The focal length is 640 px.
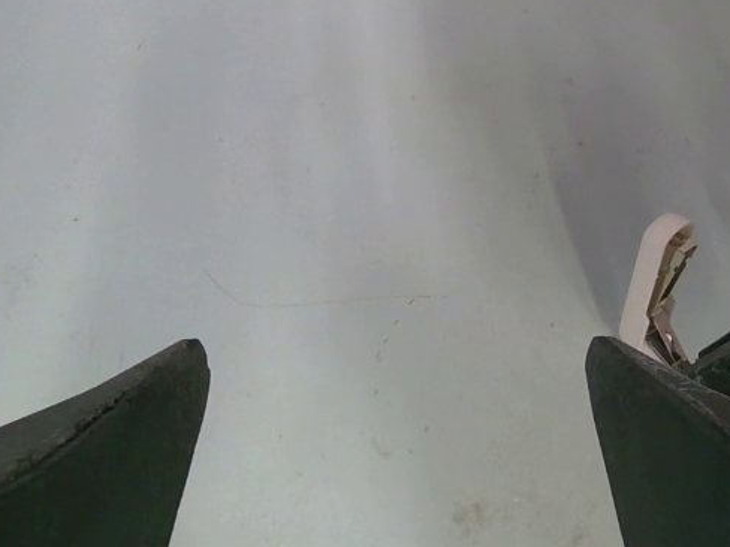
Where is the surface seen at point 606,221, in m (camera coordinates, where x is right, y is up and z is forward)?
(0.190, 0.040, 0.492)

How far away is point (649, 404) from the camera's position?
0.355 ft

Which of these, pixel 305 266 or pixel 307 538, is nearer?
pixel 307 538

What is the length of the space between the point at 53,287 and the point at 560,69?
44.6 centimetres

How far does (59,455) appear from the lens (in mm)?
88

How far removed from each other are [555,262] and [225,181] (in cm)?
24.8

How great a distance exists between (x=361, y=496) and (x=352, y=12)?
16.09 inches

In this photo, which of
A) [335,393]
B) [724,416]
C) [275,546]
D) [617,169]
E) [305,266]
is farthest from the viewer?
[617,169]

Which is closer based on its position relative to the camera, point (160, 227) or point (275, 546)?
point (275, 546)

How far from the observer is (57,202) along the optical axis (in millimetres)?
444

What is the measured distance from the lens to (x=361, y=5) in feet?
1.885

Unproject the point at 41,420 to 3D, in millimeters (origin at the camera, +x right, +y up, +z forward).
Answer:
(-48, -22, 98)

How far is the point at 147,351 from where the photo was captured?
402mm

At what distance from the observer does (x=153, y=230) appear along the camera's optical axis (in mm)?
442

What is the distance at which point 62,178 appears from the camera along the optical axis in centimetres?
45.3

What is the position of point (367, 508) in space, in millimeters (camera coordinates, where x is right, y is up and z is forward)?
(2, -137, 373)

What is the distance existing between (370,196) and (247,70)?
0.493 feet

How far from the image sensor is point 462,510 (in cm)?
37.8

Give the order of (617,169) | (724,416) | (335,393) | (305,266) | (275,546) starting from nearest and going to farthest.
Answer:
1. (724,416)
2. (275,546)
3. (335,393)
4. (305,266)
5. (617,169)

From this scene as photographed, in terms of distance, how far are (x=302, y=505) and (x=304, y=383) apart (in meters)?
0.073

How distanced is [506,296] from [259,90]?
9.87 inches

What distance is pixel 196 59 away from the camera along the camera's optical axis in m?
0.519

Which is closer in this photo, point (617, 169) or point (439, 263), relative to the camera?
point (439, 263)
